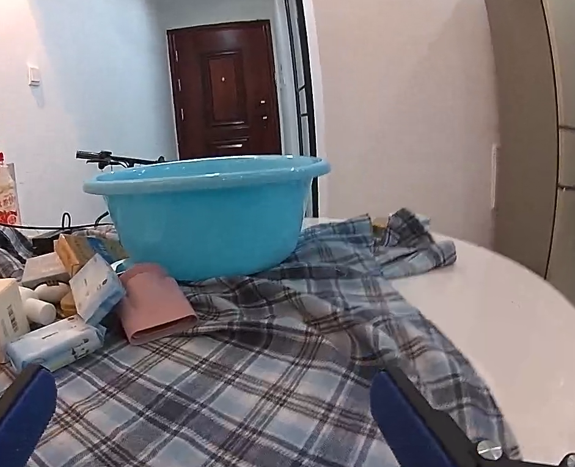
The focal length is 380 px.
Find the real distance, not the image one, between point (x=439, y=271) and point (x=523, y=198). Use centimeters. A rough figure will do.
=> approx 149 cm
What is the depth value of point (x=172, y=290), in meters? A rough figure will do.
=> About 0.32 m from the camera.
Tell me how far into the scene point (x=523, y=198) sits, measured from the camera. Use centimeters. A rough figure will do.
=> 155 cm.
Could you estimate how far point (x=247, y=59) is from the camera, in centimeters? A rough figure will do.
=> About 397 cm from the camera.
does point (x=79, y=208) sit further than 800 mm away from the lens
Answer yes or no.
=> Yes.
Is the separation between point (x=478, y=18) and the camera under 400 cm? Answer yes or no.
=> Yes.
